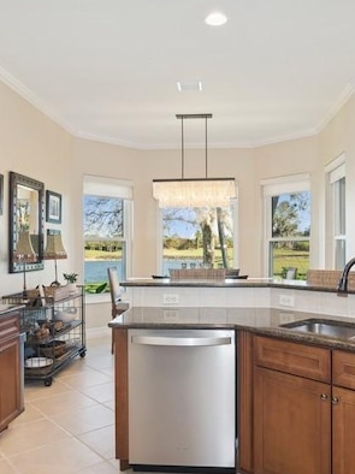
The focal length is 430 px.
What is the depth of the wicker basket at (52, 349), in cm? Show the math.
Endpoints: (39, 352), (67, 347)
True span ≈ 28.3 cm
Span in pixels = sqrt((67 - 39)^2 + (352 - 347)^2) = 28 px
Distance = focal length * true span / span in pixels = 430 * 28.3 / 28 = 434.6 cm
